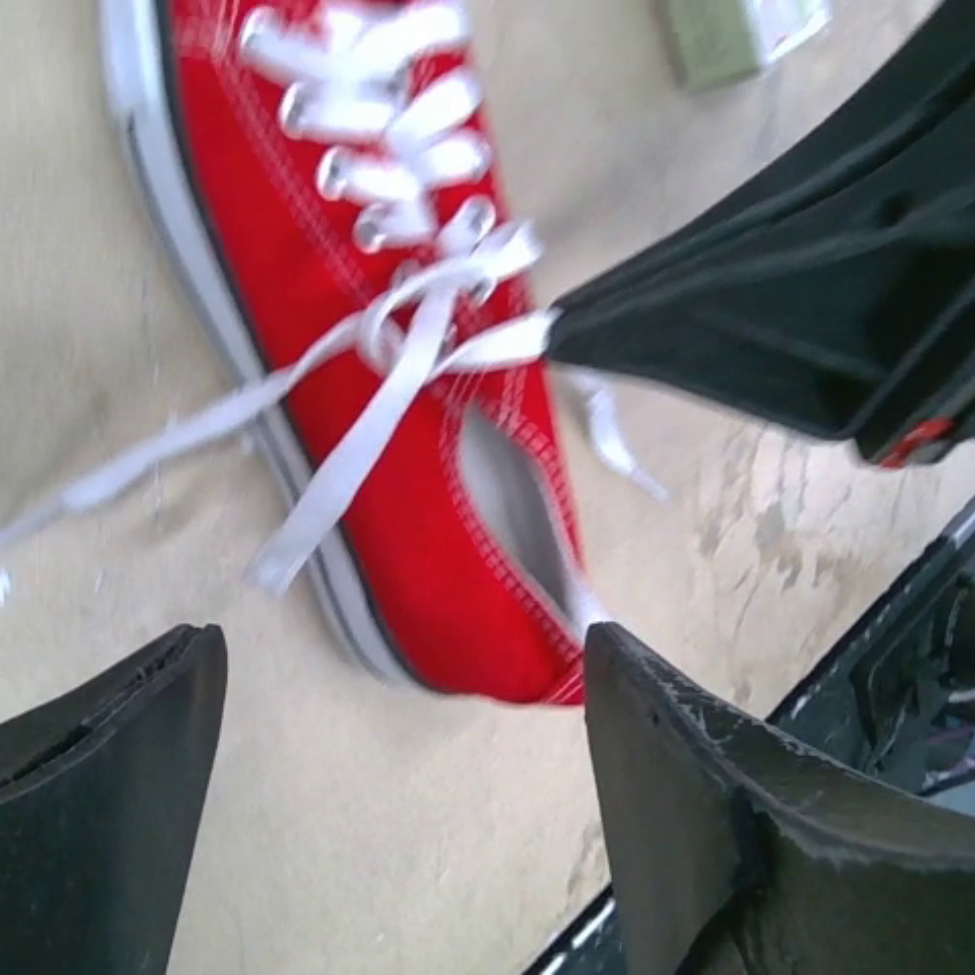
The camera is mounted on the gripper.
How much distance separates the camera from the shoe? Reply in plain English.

Somewhere near 7.8 inches.

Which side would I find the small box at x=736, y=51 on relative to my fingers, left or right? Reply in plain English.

Right for the small box.

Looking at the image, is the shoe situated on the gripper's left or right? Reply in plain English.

Left, judging by the image.

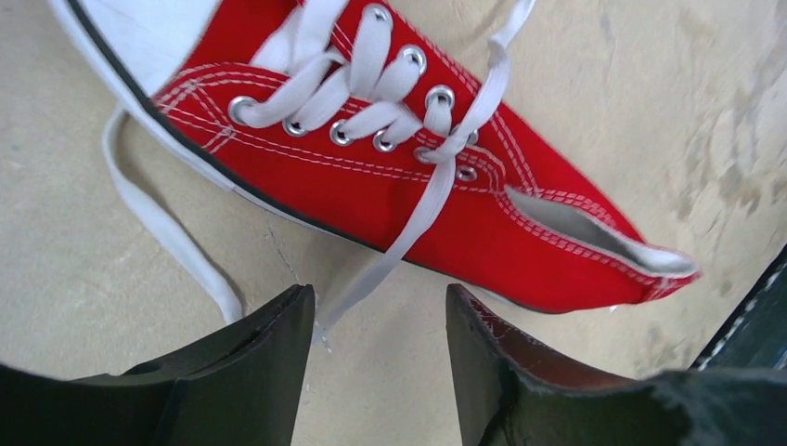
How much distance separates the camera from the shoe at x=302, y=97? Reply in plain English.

Somewhere near 4.8 inches.

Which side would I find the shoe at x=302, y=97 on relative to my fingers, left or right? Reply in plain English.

Left for the shoe at x=302, y=97.

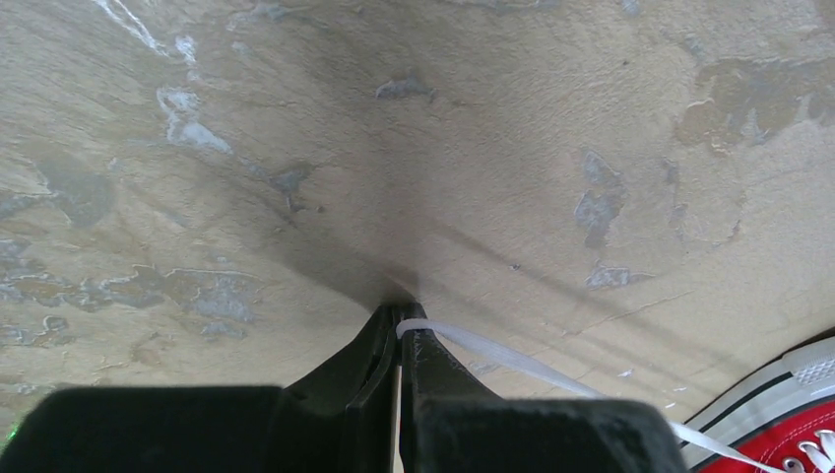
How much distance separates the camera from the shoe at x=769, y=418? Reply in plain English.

Somewhere near 9.1 inches.

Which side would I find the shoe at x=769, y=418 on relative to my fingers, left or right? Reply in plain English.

Right for the shoe at x=769, y=418.

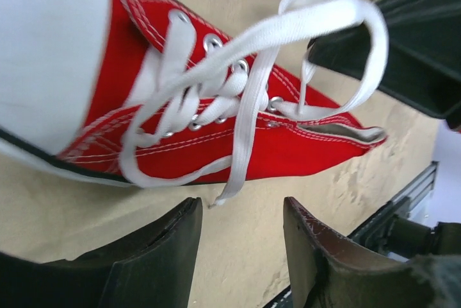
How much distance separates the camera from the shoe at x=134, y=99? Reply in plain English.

Somewhere near 4.2 inches.

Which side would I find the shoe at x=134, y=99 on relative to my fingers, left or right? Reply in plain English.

Left for the shoe at x=134, y=99.

